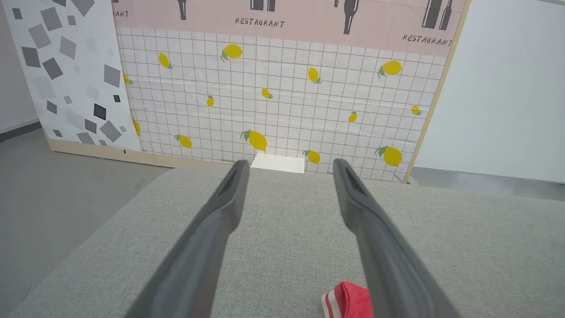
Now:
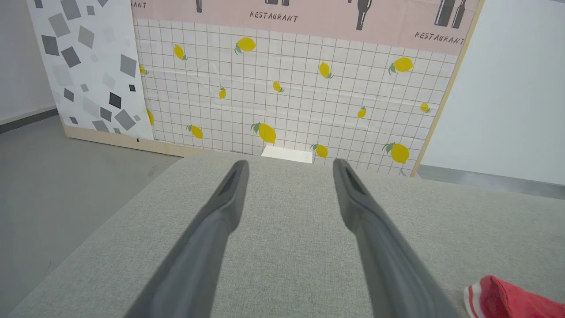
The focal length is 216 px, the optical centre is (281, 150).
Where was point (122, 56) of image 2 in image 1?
[106, 66]
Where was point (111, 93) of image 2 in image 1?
[95, 105]
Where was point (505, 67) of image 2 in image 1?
[493, 67]
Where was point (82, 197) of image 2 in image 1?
[66, 213]
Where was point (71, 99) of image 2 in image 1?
[54, 111]
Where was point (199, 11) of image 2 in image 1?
[184, 19]
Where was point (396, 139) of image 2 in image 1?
[388, 142]
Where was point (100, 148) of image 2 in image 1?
[86, 161]
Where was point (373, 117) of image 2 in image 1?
[364, 121]
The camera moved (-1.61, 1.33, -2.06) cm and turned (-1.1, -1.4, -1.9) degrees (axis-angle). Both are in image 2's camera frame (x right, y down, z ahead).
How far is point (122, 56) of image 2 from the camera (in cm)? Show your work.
Same point in image 1: (106, 66)
Lens distortion: small
Corrected for the turn = (106, 66) rotated by (1.1, 1.4, 1.9) degrees = (116, 57)
Disparity in x = 116 − 122 = -6 px, too small to triangulate
Depth ≈ 90.6 cm
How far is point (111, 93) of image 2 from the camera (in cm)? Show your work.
Same point in image 1: (95, 105)
Lens distortion: small
Corrected for the turn = (95, 105) rotated by (1.1, 1.4, 1.9) degrees = (105, 96)
Disparity in x = 105 − 111 = -6 px, too small to triangulate
Depth ≈ 99.7 cm
